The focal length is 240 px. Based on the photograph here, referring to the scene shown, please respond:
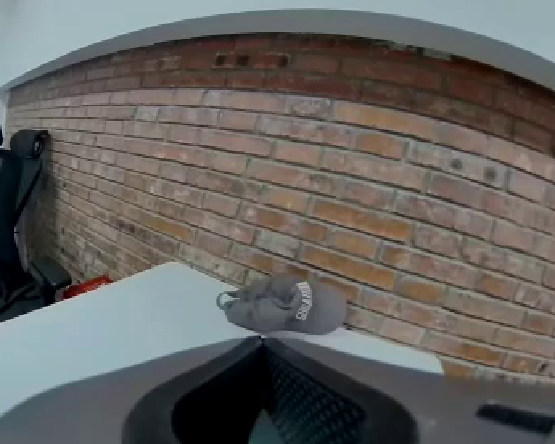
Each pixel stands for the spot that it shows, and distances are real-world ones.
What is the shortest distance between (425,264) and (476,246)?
127 millimetres

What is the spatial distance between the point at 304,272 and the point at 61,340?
539 mm

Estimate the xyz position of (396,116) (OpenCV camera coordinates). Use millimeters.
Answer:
(270, -235, 497)

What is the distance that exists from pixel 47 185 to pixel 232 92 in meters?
1.250

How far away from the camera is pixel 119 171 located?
79.3 cm

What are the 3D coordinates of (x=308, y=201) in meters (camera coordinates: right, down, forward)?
(0.074, -0.049, 0.586)

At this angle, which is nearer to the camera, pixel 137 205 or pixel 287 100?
pixel 287 100

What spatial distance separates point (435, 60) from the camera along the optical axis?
0.445m

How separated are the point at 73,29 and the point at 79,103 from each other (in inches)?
13.34

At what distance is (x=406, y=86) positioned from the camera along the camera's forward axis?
18.82 inches

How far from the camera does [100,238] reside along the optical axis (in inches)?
34.60

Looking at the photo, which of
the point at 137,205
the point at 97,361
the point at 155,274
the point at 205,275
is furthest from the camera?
the point at 137,205

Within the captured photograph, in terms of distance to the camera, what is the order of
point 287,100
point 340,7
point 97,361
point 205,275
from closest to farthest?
point 97,361, point 340,7, point 287,100, point 205,275

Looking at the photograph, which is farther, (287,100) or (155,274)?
(155,274)

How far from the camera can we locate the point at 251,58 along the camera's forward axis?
0.581m

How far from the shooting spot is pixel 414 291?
529mm

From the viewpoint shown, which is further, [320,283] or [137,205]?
[137,205]

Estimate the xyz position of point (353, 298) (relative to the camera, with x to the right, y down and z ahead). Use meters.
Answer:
(0.188, 0.188, 0.577)

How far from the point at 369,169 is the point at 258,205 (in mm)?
286

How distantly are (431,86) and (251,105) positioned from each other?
0.440 metres

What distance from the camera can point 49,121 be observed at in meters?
0.978

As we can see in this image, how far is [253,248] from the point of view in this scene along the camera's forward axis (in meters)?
0.648

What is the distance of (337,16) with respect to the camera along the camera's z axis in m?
0.399
